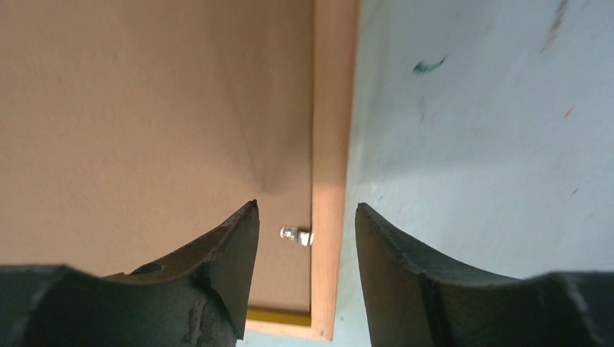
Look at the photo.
How far back from the lens is the board at (145, 108)? Tell me briefly.
Answer:
Depth: 6.0 inches.
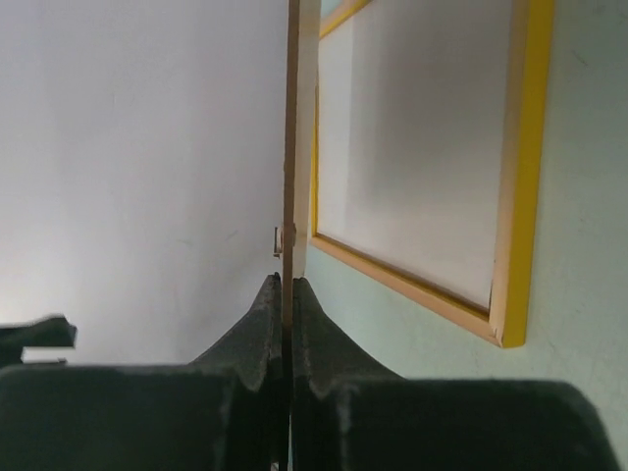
How far back from the lens is point (5, 46)? Tell me briefly.
Answer:
Depth: 26.5 inches.
